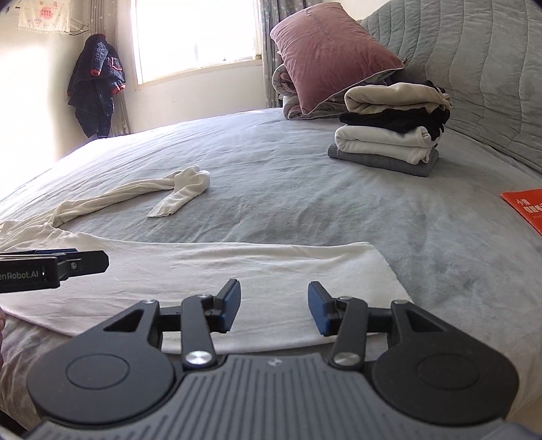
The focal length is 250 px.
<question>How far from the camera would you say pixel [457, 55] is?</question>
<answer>It's roughly 49.1 cm from the lens.</answer>
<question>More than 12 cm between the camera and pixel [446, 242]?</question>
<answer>yes</answer>
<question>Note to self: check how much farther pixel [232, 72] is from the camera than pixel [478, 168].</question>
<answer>by 190.8 cm</answer>
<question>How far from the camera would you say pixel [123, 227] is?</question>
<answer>31.0 cm, roughly.</answer>
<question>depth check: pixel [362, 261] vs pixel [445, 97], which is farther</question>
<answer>That's pixel [445, 97].</answer>
